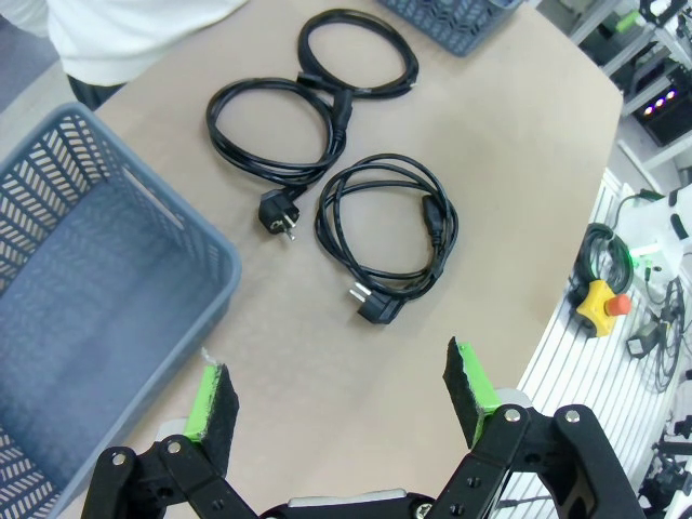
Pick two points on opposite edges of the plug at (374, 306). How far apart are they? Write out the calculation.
True span ≈ 4.6 cm
Edge pixels: (354, 298), (396, 315)
Span in the image = sqrt((396 - 354)^2 + (315 - 298)^2) = 45 px
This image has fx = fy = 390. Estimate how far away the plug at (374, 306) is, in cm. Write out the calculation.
Distance = focal length * true span / span in the image = 390 * 4.6 / 45 = 39.9 cm
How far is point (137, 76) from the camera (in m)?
0.401
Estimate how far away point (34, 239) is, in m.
0.307
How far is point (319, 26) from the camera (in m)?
0.483
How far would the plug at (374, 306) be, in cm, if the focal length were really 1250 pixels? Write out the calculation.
Distance = focal length * true span / span in the image = 1250 * 4.6 / 45 = 127.8 cm
